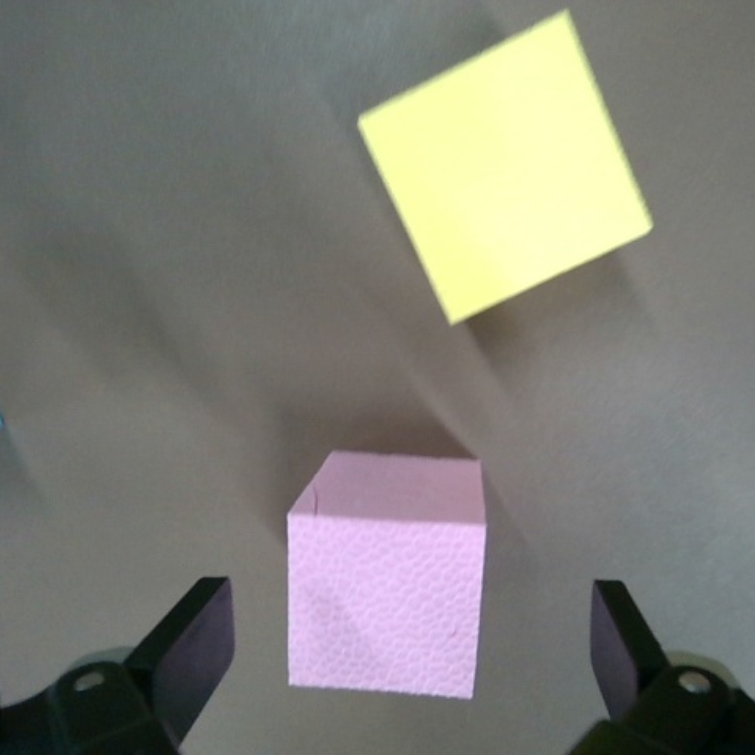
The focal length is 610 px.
how much to nudge the hand left or right for the yellow block seen at column 504, row 161
Right by 2.5 centimeters.

Could you estimate how far the pink block seen at column 386, row 596 is from the fingertips of the gripper?
2.5 centimeters.

Tell me the up/down offset of the yellow block seen at column 504, row 161 relative to the end effector's line of sight in the wrist image.
Up by 12.1 centimeters.

